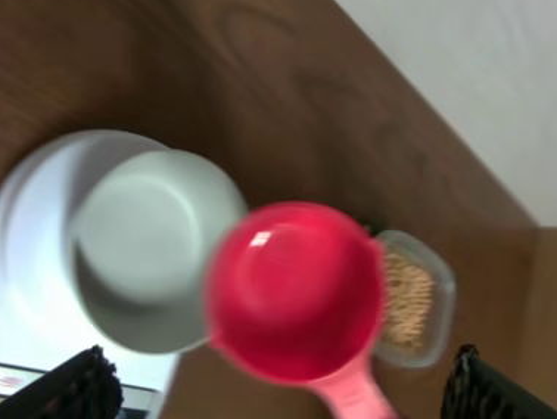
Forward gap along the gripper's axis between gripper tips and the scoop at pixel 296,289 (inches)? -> 3.0 inches
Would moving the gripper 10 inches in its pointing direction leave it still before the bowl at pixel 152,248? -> No
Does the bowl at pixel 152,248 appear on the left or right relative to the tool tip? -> Left
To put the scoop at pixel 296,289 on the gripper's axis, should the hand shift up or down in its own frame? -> Down
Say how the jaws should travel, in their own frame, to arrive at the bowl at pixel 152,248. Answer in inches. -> Left: 3.5 inches, then down: 3.5 inches, then forward: 8.0 inches
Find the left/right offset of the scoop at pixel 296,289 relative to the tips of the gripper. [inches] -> Right: 0.2 inches
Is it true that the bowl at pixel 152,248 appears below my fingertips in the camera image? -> No
